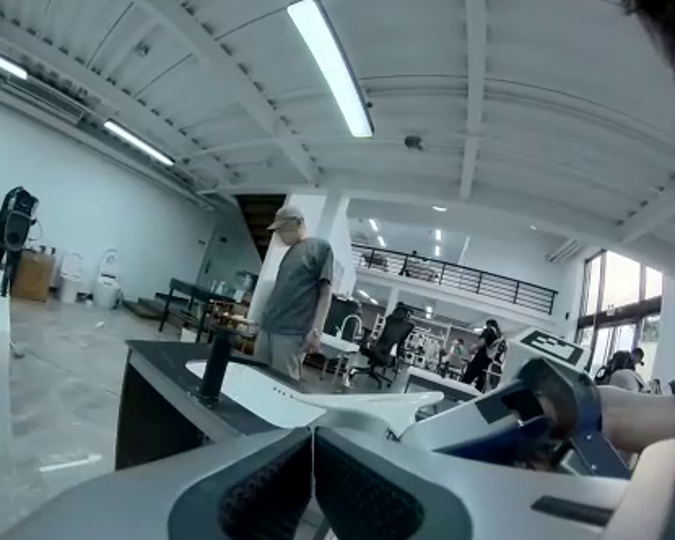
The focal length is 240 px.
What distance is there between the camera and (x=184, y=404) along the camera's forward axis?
452mm

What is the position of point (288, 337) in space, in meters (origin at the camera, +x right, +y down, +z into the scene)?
(-0.302, 0.420, 1.469)

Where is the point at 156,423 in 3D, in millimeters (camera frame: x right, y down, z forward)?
(-614, 514, 605)

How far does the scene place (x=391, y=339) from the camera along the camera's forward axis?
3.22m

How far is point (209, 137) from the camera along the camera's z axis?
10.270 feet

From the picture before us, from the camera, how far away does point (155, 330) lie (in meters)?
3.09

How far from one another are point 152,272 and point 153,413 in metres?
4.96

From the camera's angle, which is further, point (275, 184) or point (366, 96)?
point (275, 184)

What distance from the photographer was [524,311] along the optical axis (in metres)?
6.25

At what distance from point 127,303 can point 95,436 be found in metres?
3.94

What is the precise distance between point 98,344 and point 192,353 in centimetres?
229.1

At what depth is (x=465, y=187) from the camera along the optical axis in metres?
2.49

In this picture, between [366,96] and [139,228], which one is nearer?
[366,96]

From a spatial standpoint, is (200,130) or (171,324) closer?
(200,130)

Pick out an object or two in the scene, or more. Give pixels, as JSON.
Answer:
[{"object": "squeegee", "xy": [379, 409]}]

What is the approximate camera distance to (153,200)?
413.3cm

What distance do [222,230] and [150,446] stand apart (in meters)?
5.47

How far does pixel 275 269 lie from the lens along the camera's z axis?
3634 millimetres
